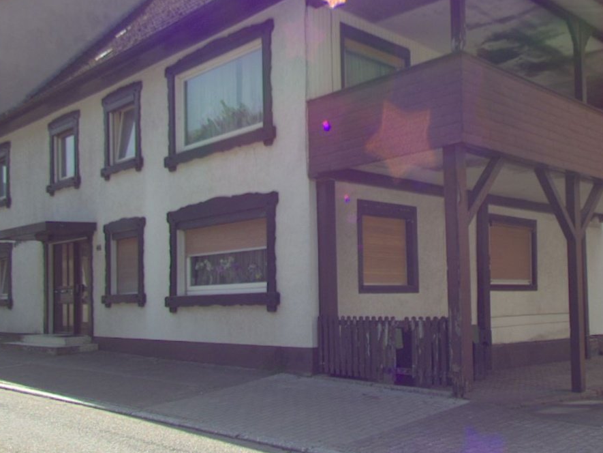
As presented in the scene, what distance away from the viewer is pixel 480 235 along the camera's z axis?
1272 centimetres

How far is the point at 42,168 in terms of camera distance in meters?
17.5

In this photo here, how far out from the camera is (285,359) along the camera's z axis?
33.7 feet

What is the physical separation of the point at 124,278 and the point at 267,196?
508cm

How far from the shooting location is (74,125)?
16.1m

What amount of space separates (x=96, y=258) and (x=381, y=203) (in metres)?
7.14

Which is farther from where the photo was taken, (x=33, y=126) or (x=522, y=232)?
(x=33, y=126)

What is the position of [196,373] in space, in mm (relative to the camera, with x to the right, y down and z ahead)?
(-1678, 2325, 11104)

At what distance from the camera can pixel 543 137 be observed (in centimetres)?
924

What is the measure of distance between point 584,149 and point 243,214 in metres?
5.44

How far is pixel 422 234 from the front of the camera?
1167 cm

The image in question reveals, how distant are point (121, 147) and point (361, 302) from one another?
7.16 meters

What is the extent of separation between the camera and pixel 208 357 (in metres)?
11.8

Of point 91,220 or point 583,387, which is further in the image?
point 91,220

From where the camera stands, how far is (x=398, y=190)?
11260 mm

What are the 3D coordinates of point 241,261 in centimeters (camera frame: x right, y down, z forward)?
(-104, 61, 1210)

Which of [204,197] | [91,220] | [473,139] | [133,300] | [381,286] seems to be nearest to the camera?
[473,139]

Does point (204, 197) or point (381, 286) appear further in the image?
point (204, 197)

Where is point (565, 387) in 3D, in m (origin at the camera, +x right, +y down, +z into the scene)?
(4.32, 2.54, 10.64)

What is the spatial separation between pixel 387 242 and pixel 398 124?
2.94 meters

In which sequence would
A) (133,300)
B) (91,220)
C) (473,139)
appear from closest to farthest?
(473,139) → (133,300) → (91,220)

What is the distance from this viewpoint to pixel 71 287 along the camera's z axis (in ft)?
52.7

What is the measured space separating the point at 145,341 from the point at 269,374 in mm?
3960
